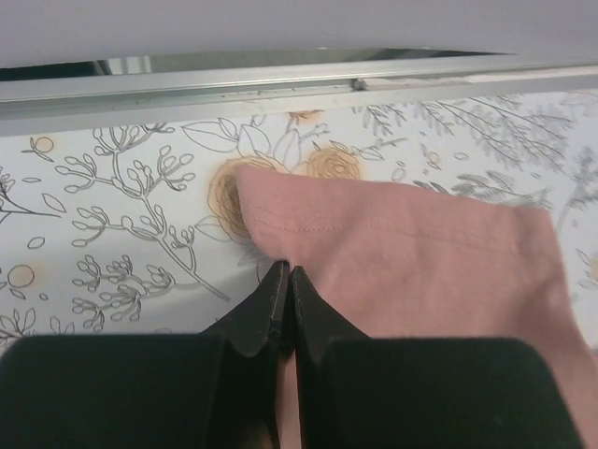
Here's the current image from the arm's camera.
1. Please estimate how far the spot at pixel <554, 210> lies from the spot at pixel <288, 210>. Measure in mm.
151
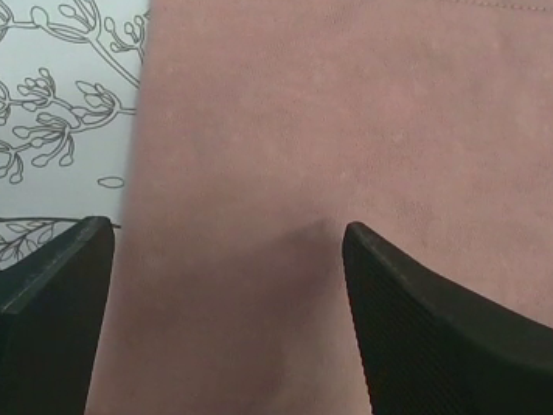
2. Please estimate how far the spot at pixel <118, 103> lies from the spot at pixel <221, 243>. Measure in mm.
46
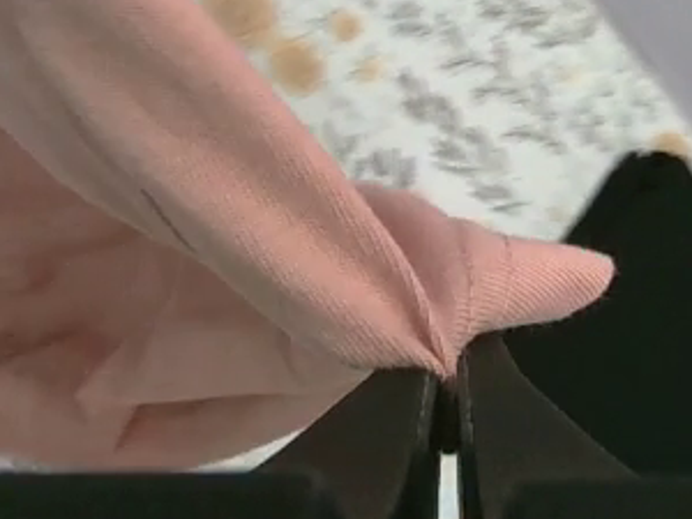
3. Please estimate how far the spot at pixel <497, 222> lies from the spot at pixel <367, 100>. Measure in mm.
102
